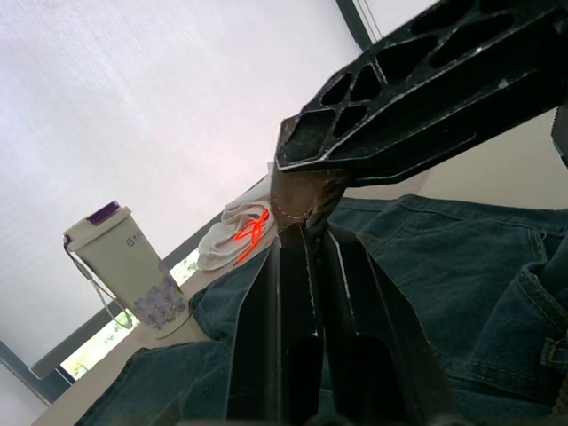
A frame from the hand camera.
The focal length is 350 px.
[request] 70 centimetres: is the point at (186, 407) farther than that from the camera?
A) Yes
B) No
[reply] B
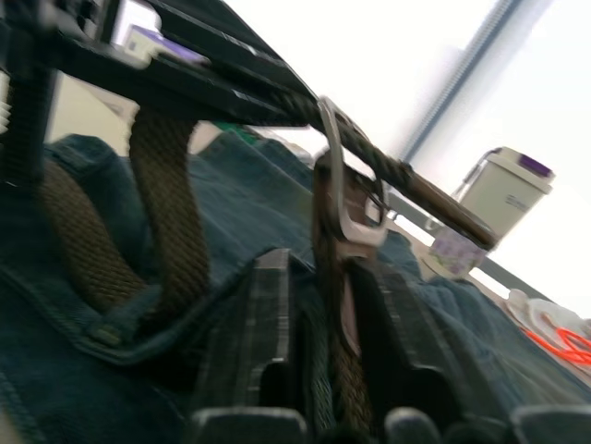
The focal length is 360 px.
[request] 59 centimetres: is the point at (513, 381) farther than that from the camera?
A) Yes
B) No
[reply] B
